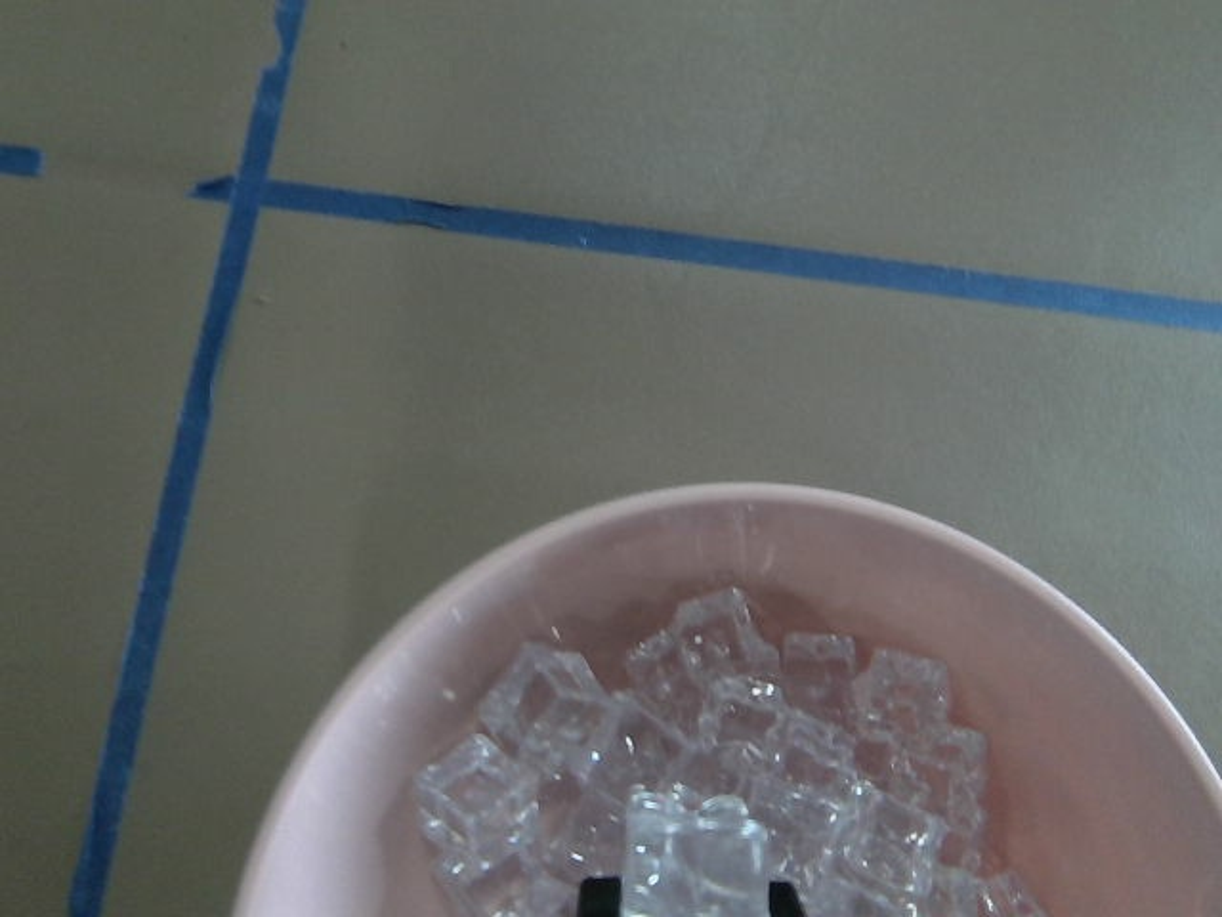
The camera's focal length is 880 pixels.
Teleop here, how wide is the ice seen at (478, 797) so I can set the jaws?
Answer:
0.031 m
